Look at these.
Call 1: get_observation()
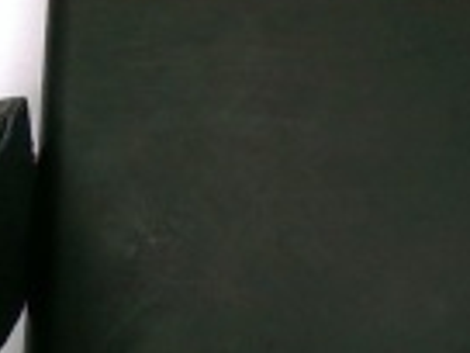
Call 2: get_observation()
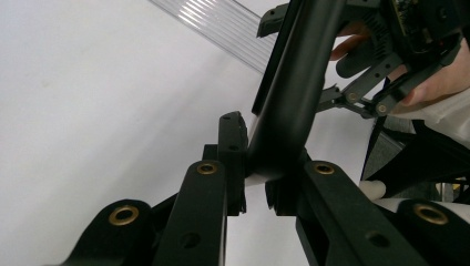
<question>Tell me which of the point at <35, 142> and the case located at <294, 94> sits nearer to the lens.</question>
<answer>case located at <294, 94></answer>
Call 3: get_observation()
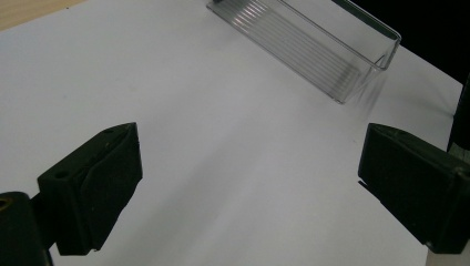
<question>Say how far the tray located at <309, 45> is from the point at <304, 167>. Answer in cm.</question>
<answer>21</answer>
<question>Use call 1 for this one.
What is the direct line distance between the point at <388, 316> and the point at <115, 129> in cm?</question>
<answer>4</answer>
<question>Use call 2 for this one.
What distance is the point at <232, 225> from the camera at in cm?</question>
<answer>24</answer>
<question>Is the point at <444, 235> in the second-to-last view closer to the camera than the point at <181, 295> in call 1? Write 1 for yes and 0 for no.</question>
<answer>1</answer>
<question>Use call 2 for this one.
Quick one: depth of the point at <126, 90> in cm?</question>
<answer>27</answer>
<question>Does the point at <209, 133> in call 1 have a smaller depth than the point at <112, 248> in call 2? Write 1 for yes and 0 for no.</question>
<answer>0</answer>
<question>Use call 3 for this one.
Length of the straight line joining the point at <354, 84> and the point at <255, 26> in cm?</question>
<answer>17</answer>
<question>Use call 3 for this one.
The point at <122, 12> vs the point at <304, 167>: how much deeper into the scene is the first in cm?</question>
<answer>4</answer>
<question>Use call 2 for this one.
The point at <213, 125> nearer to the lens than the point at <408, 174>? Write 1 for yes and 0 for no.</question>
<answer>1</answer>
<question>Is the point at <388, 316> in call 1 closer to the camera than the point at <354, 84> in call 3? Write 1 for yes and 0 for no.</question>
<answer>1</answer>
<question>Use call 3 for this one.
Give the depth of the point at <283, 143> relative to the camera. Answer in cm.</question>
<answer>28</answer>
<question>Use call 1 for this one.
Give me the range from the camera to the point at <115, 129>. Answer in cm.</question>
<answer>9</answer>
